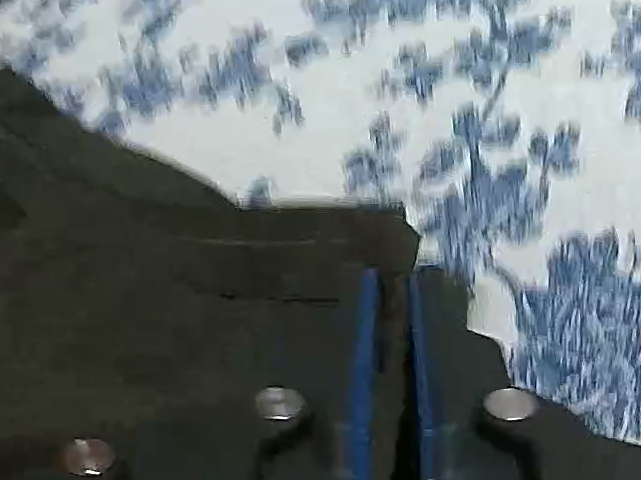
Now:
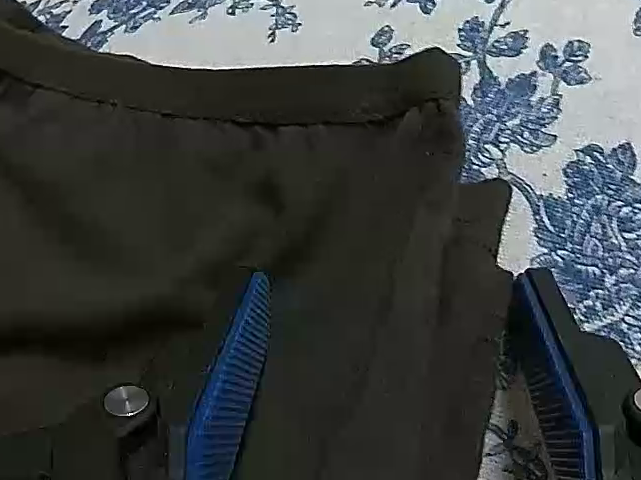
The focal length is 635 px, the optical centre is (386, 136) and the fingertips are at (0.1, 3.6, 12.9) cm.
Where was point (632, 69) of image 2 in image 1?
[621, 152]
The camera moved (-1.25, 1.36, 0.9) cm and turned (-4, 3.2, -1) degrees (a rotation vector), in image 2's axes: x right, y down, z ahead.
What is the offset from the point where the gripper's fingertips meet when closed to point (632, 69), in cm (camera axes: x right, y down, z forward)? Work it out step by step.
In image 1: (621, 152)
Lens distortion: large, but it has little effect on this depth
Without the rotation = (621, 152) rotated by (4, -3.2, 1) degrees = (582, 111)
Shift in x = 582 − 632 = -50 px
Pixels from centre = 582 − 386 = 196 px
Depth = (focal length × move right − pixels from centre × move ahead) ÷ shift = (635 × (-1.25) − 196 × 0.9) ÷ (-50) = (-793.75 − 176.4) ÷ (-50) = -970.15 ÷ (-50) = 19.4 cm
Right of the camera ≈ 8.0 cm
Down from the camera ≈ -2.2 cm
Offset = (right, down, depth) − fingertips = (8.0, -2.2, 19.4) − (0.1, 3.6, 12.9) = (7.9, -5.8, 6.5) cm
If I closed now, would that point be between the fingertips? no
